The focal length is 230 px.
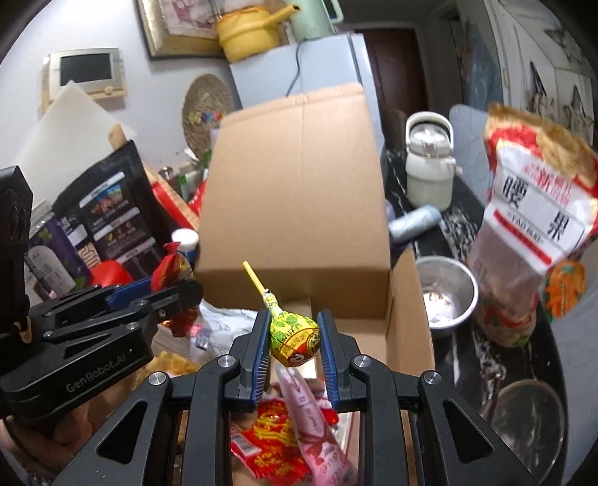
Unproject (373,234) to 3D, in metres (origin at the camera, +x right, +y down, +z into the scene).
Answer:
(0.073, -0.009, 0.219)

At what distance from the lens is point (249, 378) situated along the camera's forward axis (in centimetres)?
6.8

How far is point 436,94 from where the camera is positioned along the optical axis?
91.62 inches

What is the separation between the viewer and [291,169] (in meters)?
0.262

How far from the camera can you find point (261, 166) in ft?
0.906

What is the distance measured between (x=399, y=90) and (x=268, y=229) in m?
3.635

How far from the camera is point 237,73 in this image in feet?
2.308

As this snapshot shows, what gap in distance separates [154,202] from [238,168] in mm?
122

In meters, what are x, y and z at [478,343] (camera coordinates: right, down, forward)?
(0.209, 0.112, 0.192)

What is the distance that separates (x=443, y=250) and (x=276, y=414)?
33.3 centimetres

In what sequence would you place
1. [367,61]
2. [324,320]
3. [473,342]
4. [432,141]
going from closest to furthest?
[324,320], [473,342], [432,141], [367,61]

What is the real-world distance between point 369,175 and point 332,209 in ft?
0.177

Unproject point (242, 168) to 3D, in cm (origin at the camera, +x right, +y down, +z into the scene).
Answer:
(-7.3, -9.7, 28.5)

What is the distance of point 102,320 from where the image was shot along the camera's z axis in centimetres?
7.9

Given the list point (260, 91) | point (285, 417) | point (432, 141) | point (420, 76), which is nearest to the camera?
point (285, 417)

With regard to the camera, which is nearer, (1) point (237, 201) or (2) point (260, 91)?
(1) point (237, 201)

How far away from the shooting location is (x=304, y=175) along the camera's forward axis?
25.5cm

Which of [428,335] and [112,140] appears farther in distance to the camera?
[112,140]

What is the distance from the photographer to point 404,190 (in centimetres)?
49.9

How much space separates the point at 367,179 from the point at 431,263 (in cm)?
12.8

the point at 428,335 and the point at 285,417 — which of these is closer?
the point at 428,335

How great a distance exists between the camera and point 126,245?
0.847ft

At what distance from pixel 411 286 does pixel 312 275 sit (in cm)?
10.6
